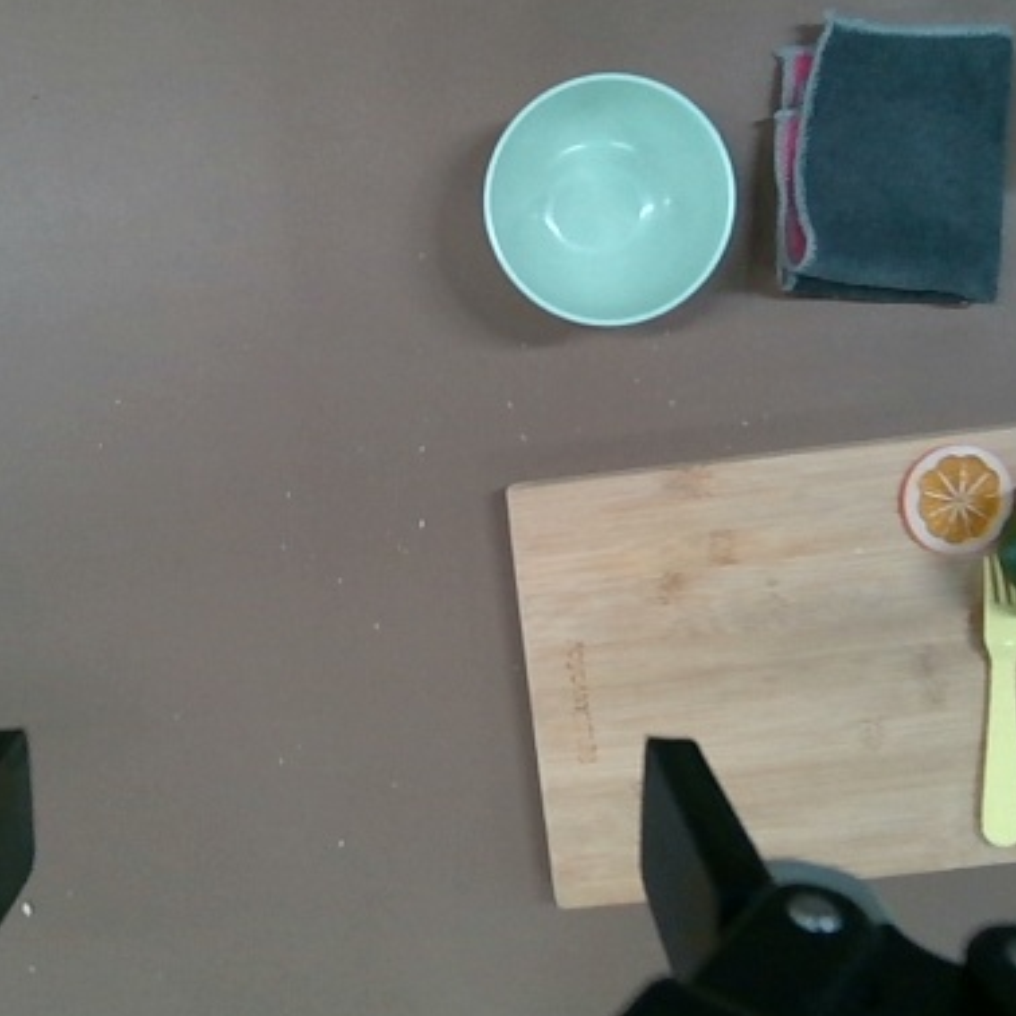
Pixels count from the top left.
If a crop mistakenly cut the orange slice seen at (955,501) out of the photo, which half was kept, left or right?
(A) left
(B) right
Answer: (A) left
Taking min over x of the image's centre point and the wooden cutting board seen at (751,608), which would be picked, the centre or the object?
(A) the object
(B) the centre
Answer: (B) the centre
